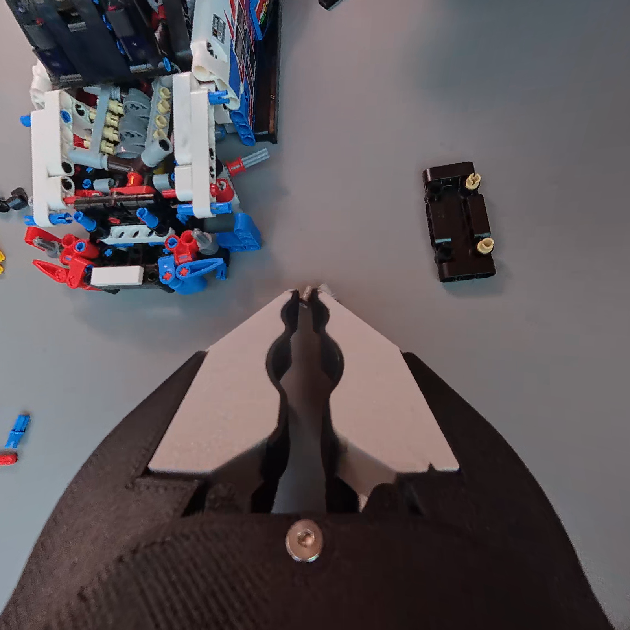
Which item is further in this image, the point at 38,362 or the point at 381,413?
the point at 38,362

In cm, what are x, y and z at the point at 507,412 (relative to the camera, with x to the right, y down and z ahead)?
(8.0, 4.2, 13.3)

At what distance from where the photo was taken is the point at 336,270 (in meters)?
0.158

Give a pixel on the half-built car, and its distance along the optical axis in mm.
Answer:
(142,117), 158 mm

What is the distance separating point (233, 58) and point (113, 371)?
0.164 metres

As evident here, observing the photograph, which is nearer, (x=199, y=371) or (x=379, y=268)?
(x=199, y=371)

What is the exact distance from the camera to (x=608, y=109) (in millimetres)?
159

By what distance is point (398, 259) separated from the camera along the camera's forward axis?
156 millimetres

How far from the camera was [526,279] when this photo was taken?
14.6 centimetres

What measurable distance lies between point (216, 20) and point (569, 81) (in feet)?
0.570

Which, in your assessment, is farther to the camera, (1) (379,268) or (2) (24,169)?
(2) (24,169)

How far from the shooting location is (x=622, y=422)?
12.7 centimetres

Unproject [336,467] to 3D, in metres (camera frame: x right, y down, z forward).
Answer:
(0.005, 0.036, 0.072)

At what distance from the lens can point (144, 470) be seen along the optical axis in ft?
0.203

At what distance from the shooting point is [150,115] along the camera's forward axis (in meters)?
0.150

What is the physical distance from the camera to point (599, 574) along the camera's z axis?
0.116 m

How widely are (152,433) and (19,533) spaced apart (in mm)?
153

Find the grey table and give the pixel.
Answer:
(501, 89)
